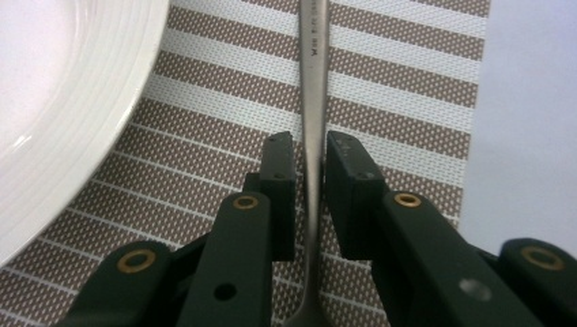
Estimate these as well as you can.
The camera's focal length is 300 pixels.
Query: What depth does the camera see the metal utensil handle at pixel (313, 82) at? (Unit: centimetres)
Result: ~12.0 centimeters
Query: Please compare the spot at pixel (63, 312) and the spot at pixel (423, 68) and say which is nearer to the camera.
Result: the spot at pixel (63, 312)
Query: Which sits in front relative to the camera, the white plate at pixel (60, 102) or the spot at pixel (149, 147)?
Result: the white plate at pixel (60, 102)
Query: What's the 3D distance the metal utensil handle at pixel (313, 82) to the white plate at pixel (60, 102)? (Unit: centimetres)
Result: ~8.7 centimeters
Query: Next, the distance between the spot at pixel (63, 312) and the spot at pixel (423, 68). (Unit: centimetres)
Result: ~16.5 centimeters
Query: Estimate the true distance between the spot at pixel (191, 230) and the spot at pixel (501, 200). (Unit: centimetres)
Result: ~11.7 centimeters
